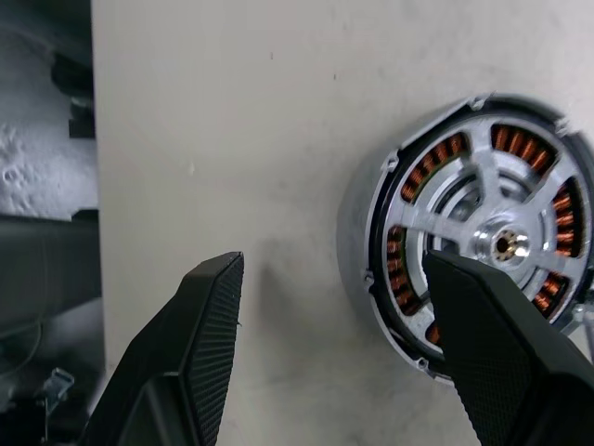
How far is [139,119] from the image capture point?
0.12 metres

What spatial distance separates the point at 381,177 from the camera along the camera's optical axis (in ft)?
0.36

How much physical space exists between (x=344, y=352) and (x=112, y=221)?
91mm

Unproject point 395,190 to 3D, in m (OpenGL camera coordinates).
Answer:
(0.031, 0.010, -0.111)

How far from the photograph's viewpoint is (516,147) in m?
0.12

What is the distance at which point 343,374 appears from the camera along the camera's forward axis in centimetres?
13.1

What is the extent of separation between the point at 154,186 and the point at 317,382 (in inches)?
3.45

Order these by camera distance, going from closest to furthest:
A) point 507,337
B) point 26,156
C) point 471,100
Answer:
point 507,337 → point 471,100 → point 26,156

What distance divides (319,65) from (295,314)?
87mm

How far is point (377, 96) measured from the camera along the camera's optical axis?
0.429 feet

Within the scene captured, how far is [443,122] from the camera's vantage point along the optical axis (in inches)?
4.44

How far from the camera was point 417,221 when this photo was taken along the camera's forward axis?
11.2cm

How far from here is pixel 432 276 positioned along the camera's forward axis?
9.3cm

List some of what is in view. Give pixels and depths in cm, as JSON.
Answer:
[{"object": "spoked rotor", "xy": [483, 237], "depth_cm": 11.1}]

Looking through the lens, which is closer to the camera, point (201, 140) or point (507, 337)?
point (507, 337)

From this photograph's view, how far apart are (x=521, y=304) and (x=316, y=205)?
0.07m

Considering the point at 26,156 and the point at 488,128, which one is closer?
the point at 488,128

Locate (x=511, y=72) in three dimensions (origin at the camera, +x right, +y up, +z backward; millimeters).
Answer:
(85, 60, -141)
